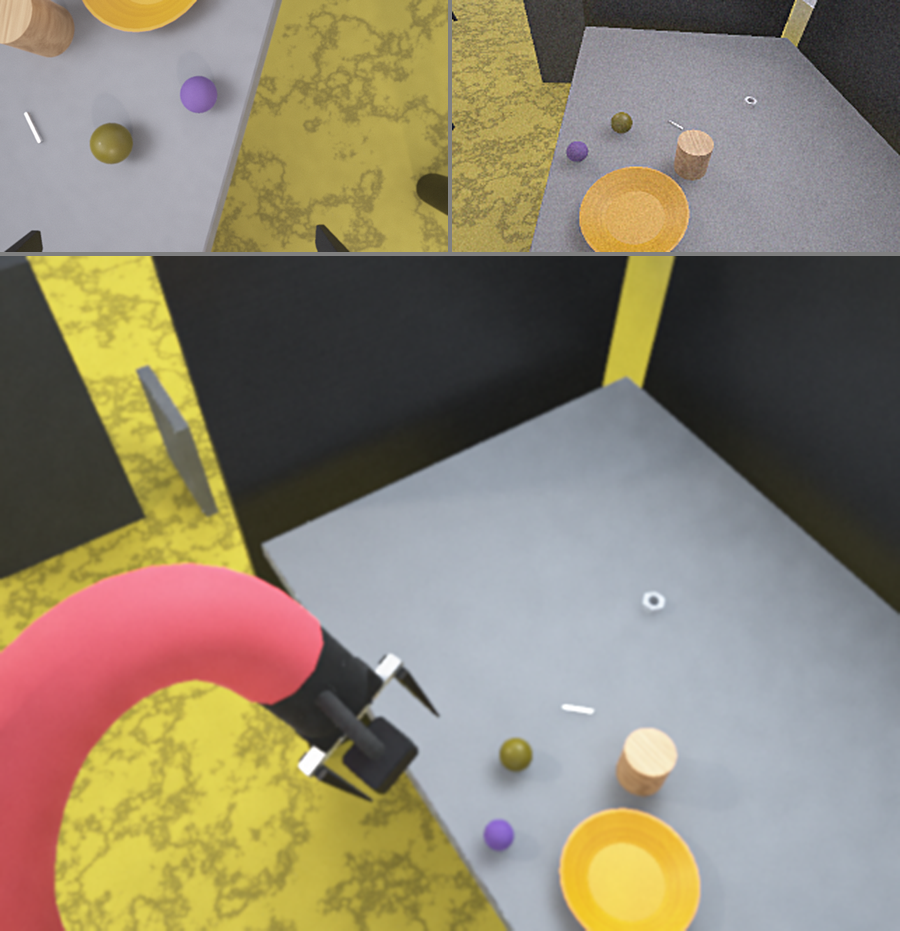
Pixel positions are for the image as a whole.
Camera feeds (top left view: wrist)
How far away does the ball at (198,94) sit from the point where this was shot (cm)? 32.9 cm
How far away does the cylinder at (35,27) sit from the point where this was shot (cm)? 35.2 cm
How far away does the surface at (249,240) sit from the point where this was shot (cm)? 120.8 cm
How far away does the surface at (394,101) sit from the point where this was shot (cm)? 111.6 cm
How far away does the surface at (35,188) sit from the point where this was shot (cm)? 40.7 cm
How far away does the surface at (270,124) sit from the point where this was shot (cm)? 120.5 cm
